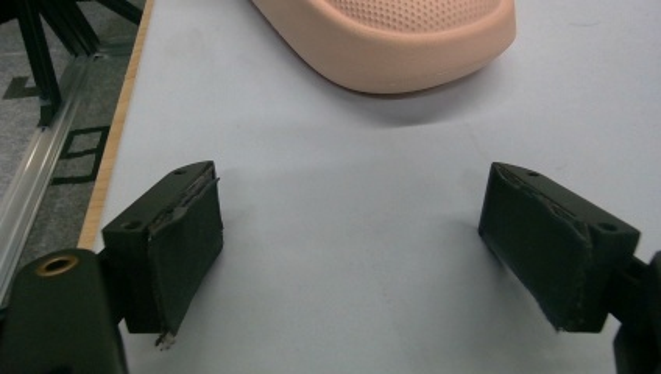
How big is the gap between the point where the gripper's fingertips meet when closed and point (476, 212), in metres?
0.040

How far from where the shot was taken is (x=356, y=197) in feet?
0.385

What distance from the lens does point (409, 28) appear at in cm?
11.4

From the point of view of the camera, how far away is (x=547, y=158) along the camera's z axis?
126 millimetres

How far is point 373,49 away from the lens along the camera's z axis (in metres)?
0.116

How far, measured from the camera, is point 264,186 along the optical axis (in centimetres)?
12.0

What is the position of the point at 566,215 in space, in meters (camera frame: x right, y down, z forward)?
(0.048, 0.006, 0.068)

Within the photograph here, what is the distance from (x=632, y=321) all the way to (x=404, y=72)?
92mm

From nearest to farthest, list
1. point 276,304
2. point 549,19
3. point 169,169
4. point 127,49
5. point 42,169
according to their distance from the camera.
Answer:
point 276,304
point 169,169
point 549,19
point 42,169
point 127,49

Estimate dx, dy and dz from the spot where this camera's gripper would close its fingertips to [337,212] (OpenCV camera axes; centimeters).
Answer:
(-0.8, 0.7, 0.3)

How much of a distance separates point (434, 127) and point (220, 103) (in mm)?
88

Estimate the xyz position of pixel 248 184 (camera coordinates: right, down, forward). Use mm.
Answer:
(-29, -1, 121)

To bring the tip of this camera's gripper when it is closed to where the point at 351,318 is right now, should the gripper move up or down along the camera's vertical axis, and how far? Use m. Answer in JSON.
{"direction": "down", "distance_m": 0.036}

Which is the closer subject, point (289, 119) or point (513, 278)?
point (513, 278)

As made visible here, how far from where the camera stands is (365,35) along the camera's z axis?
0.115 metres

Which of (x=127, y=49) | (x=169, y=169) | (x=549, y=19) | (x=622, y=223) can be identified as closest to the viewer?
(x=622, y=223)

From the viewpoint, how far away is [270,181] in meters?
0.121

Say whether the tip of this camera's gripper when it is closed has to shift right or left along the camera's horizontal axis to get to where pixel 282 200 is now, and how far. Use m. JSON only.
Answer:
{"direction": "left", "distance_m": 0.026}

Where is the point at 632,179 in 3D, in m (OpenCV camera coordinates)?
(0.108, -0.003, 0.121)

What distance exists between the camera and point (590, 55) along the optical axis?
0.157m

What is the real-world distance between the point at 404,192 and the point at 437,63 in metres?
0.047

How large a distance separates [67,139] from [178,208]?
3.929 ft

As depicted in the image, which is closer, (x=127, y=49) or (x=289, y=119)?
(x=289, y=119)

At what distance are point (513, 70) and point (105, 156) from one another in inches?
6.88

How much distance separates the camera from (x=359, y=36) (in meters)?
0.115

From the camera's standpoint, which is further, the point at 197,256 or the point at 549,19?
the point at 549,19

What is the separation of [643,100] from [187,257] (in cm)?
18.4
